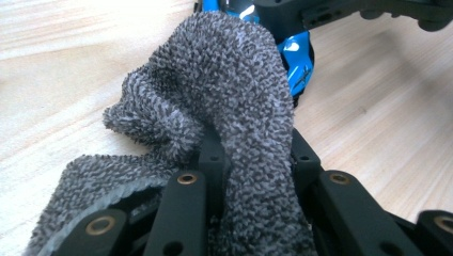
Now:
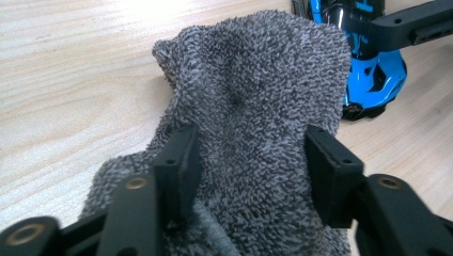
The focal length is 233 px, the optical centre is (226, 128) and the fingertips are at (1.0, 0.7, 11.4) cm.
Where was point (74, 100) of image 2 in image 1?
out of view
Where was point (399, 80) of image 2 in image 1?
[304, 71]
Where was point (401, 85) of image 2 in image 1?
[308, 77]
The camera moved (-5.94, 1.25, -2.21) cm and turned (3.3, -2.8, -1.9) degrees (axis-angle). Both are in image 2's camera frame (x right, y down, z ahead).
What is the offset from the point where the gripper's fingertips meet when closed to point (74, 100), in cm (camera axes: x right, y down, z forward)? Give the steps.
Same point in image 1: out of view, so can't triangulate
Depth by eye ≈ 11.6 cm
Right of the camera = (x - centre x) × depth / focal length = (74 - 226) × 11.6 / 233 = -7.6 cm
Down from the camera = (y - centre y) × depth / focal length = (100 - 128) × 11.6 / 233 = -1.4 cm
From the fingertips = (right, down, depth) - fingertips = (-7.6, -1.4, 11.6) - (1.0, 0.7, 11.4) = (-8.6, -2.1, 0.2) cm
Between the fingers? no
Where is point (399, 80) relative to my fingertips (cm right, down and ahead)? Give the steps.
Same point in image 1: (304, 71)
Lens distortion: small
Without the rotation = (304, 71) rotated by (-3.3, 2.8, 1.9) degrees = (317, 87)
Disparity in x = 317 - 399 = -82 px
Pixels from centre = 317 - 226 = 91 px
Depth = (focal length × move right - pixels from centre × move ahead) / disparity = (233 × (-5.94) - 91 × (-2.21)) / (-82) = (-1384.02 - (-201.11)) / (-82) = -1182.91 / (-82) = 14.4 cm
Right of the camera = (x - centre x) × depth / focal length = (399 - 226) × 14.4 / 233 = 10.7 cm
Down from the camera = (y - centre y) × depth / focal length = (80 - 128) × 14.4 / 233 = -3.0 cm
From the fingertips = (right, down, depth) - fingertips = (10.7, -3.0, 14.4) - (1.0, 0.7, 11.4) = (9.7, -3.7, 3.0) cm
Between the fingers? no
